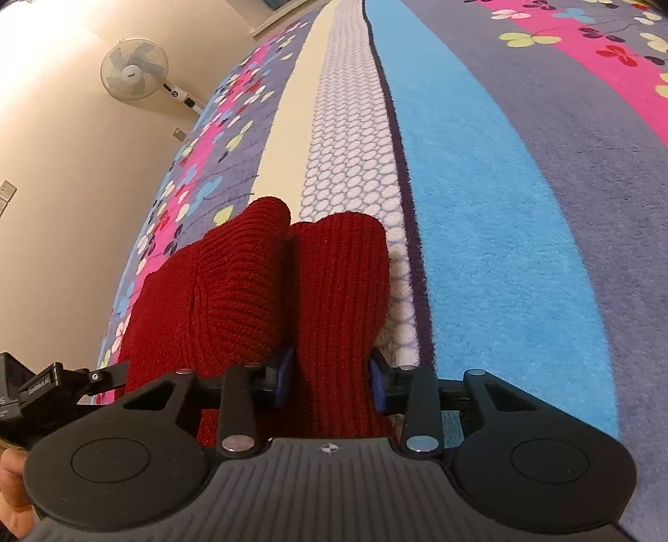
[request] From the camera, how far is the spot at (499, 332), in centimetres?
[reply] The distance from the camera to the spot at (499, 332) is 14.3 centimetres.
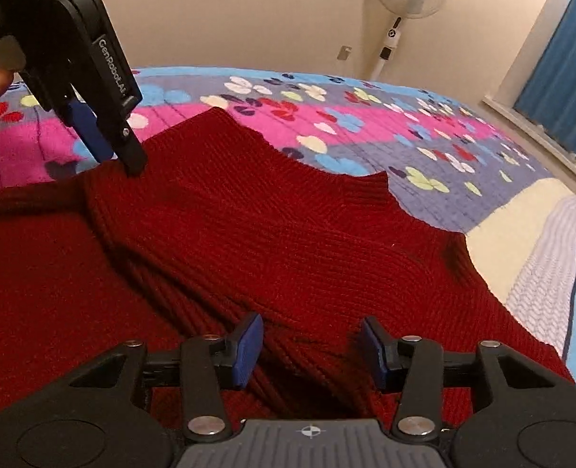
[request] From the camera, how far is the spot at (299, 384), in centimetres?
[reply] The distance from the camera to the spot at (299, 384) is 14.4 centimetres.
